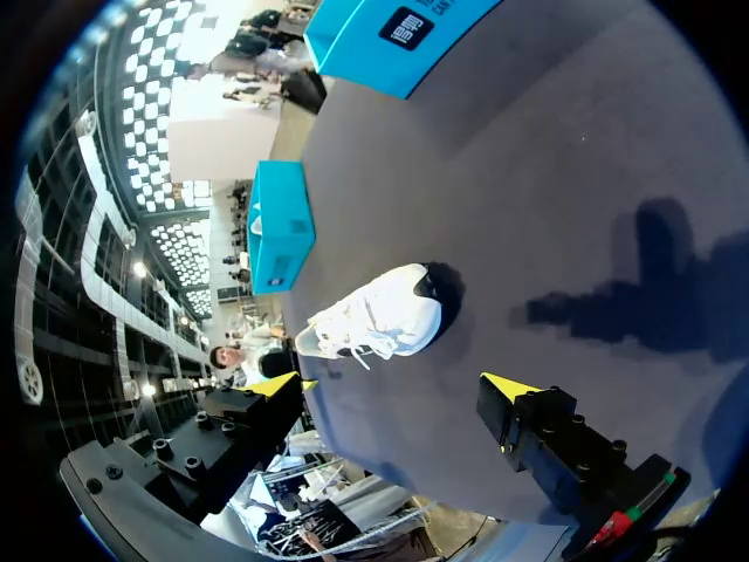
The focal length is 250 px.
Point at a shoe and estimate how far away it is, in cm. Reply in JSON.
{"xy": [391, 316], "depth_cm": 26.5}
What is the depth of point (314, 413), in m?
0.892
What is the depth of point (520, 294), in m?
0.213
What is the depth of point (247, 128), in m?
3.794
